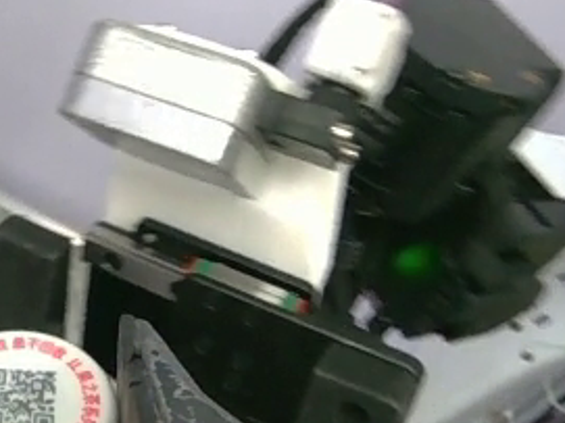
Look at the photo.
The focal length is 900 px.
The spot at (451, 155) sits 28 cm from the camera.
The spot at (136, 203) has a depth from the camera of 23 cm.
The camera's distance to the spot at (149, 376) comes out to 11 cm.
Depth-wise, of the spot at (172, 415) and the spot at (155, 213), the nearer is the spot at (172, 415).
The Euclidean distance from the spot at (80, 30) to the spot at (149, 376) measures 71 cm.
In this image, the depth of the spot at (80, 30) is roughly 78 cm.
